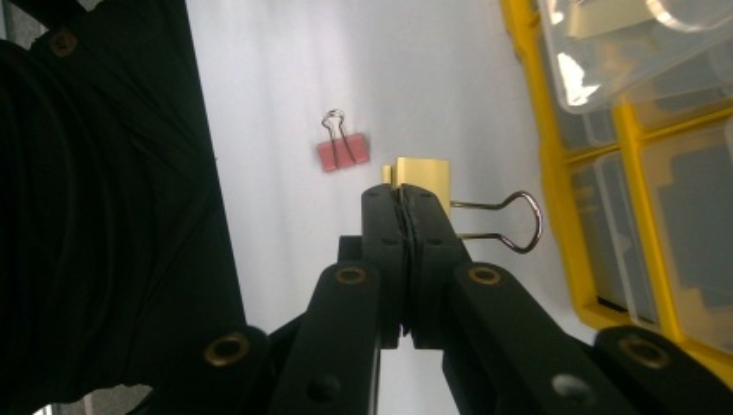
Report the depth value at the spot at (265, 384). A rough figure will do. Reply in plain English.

The distance between the camera and the spot at (265, 384) comes out to 57 mm.

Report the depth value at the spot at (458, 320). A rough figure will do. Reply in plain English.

The photo places the spot at (458, 320) at a depth of 74 mm.

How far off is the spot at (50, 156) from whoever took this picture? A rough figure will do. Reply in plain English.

The estimated depth of the spot at (50, 156) from the camera is 351 mm.

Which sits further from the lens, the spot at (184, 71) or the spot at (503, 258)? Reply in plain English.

Between the spot at (503, 258) and the spot at (184, 71), the greater distance from the camera belongs to the spot at (184, 71).

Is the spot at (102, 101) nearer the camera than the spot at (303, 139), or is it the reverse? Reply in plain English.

The spot at (102, 101) and the spot at (303, 139) differ in depth, and the closer of them is the spot at (303, 139).

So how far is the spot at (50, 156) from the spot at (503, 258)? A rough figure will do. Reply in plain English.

Taking depth into account, the spot at (50, 156) and the spot at (503, 258) are 432 mm apart.

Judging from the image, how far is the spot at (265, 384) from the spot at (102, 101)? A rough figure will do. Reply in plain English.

The segment joining the spot at (265, 384) and the spot at (102, 101) has a length of 474 mm.

